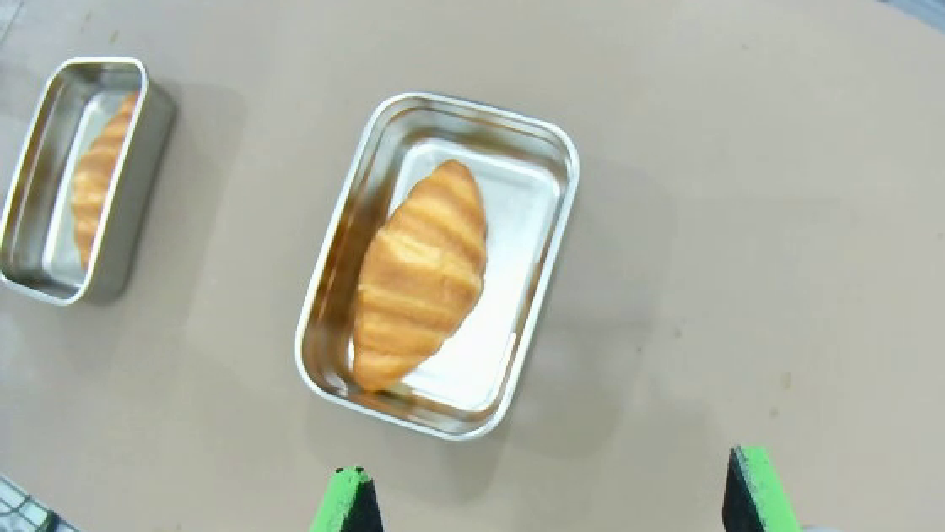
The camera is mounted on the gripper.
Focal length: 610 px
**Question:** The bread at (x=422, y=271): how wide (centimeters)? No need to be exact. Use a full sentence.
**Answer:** To fit around the bread at (x=422, y=271), the fingers should spread 7 cm.

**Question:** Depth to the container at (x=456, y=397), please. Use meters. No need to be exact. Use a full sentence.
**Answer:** The range from the camera to the container at (x=456, y=397) is 0.38 m.

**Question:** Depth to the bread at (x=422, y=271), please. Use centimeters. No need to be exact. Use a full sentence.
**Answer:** The estimated depth of the bread at (x=422, y=271) from the camera is 34 cm.

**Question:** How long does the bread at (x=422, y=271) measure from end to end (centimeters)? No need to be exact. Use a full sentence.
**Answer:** The overall length of the bread at (x=422, y=271) works out to 12 cm.

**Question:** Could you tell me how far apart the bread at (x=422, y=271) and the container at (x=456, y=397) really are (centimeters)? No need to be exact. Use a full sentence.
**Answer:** The distance of the bread at (x=422, y=271) from the container at (x=456, y=397) is about 9 cm.

